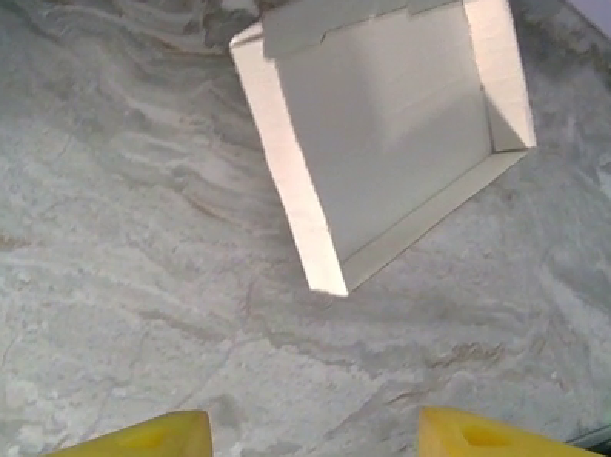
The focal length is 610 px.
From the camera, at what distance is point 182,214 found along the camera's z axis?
294 mm

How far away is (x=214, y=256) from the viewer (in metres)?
0.30

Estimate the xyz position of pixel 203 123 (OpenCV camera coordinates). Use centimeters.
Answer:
(-5.1, -5.2, 30.1)

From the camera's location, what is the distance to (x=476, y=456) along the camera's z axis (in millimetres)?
73

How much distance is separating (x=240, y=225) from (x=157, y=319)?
6.3 cm

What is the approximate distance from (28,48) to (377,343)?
9.59 inches

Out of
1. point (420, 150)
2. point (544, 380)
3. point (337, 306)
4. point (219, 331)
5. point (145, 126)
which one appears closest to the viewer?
point (145, 126)

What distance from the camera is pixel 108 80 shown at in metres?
0.27

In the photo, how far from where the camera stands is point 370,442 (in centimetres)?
35.9

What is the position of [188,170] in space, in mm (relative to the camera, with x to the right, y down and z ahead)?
(-57, -29, 296)

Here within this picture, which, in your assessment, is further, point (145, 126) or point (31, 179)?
point (145, 126)

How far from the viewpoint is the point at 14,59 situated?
0.826 ft

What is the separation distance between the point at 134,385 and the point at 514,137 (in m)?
0.29

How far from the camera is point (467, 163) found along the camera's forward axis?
40.7 cm

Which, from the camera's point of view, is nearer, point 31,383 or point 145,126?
point 31,383

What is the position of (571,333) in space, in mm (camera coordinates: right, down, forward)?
(210, 83, 478)

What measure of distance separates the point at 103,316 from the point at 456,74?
0.27 m

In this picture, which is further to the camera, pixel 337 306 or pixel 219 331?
pixel 337 306

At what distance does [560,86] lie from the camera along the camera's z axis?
0.48m

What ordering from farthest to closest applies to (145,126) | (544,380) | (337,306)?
(544,380) > (337,306) > (145,126)

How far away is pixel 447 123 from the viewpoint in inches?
15.37

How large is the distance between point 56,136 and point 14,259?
0.182ft

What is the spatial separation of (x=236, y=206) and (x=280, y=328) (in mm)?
70
